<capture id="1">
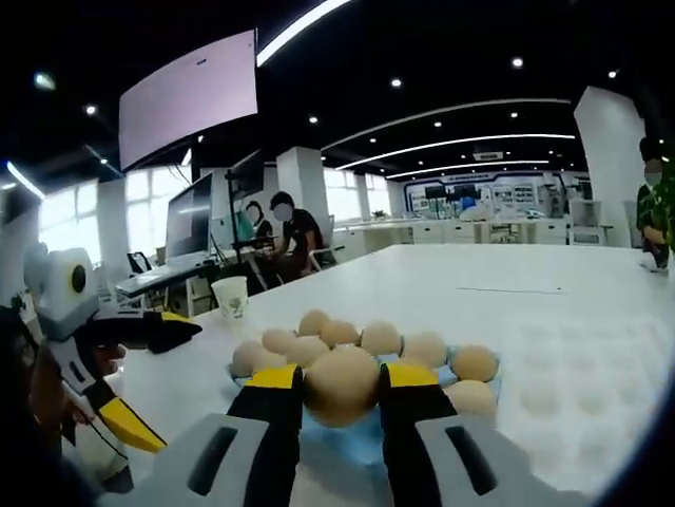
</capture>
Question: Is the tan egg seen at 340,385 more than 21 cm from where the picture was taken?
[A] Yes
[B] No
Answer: B

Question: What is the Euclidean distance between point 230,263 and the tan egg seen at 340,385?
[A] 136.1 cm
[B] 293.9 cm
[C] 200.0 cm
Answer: C

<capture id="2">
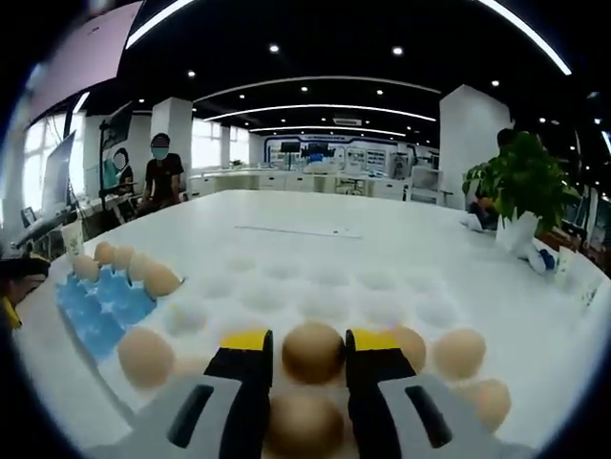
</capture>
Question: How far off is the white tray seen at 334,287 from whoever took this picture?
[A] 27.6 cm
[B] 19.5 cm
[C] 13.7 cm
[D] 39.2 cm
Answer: B

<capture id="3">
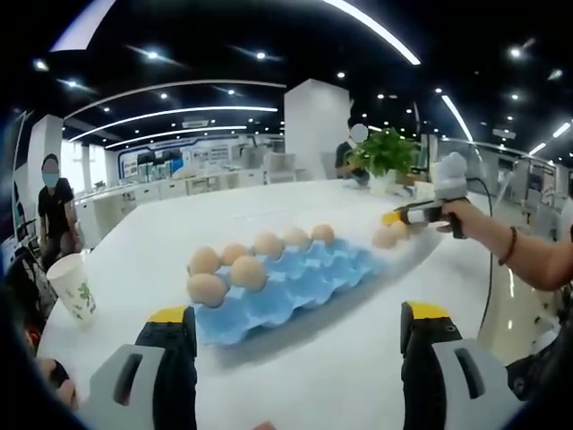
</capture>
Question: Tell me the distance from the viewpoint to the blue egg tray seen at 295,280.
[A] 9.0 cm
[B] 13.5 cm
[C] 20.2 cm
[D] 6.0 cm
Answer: C

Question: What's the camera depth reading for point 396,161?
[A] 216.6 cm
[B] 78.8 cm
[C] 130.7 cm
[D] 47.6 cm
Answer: B

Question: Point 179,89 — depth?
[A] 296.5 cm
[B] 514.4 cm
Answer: A

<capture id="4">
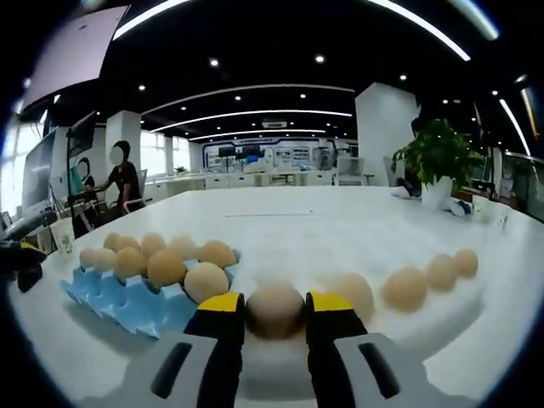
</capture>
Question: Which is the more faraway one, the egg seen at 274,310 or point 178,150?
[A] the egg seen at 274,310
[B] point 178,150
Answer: B

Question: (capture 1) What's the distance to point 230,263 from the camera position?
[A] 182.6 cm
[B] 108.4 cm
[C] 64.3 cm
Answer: A

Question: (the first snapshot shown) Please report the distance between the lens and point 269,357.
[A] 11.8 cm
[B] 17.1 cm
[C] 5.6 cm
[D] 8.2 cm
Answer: B

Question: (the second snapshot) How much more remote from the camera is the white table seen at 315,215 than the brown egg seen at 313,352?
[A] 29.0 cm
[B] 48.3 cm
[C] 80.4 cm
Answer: B

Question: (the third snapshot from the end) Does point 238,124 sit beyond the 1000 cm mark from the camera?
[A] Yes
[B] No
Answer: B

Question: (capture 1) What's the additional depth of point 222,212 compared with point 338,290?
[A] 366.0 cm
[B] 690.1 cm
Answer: A

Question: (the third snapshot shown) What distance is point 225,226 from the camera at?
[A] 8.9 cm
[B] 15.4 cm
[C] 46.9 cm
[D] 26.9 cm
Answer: C

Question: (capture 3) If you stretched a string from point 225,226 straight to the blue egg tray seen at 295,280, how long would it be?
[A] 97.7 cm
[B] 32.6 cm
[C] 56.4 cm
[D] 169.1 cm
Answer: B

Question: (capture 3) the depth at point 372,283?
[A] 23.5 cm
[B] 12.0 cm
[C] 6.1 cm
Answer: A

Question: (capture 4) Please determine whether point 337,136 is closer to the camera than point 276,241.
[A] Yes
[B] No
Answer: B

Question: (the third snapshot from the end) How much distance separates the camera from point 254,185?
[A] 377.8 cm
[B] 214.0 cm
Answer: A

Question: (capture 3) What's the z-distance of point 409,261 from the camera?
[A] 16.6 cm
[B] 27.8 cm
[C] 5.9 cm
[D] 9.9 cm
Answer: B

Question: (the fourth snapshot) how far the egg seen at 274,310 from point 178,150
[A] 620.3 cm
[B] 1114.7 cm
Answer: A

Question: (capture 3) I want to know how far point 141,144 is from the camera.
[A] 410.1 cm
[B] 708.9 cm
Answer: A

